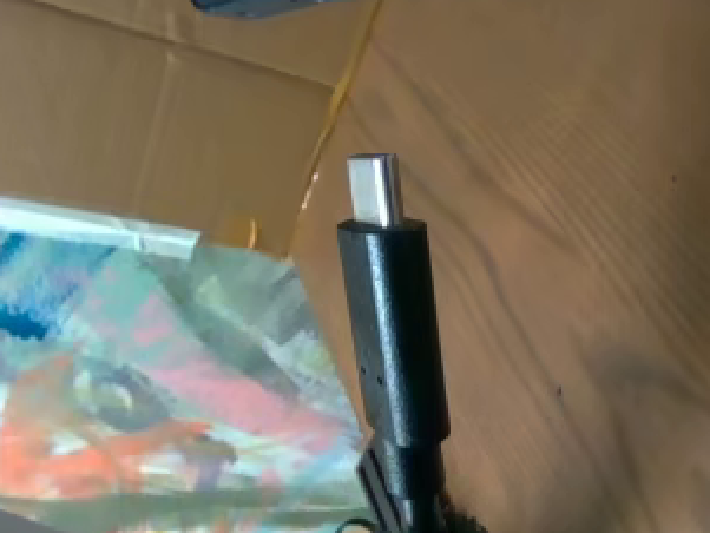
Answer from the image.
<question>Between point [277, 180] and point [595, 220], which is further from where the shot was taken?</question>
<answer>point [277, 180]</answer>
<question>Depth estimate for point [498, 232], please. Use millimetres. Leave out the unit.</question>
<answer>528</answer>
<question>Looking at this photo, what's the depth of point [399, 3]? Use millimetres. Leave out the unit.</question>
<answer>738</answer>
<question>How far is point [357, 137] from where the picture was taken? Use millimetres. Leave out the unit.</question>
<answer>776</answer>
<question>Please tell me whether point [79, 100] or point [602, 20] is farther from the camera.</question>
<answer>point [79, 100]</answer>
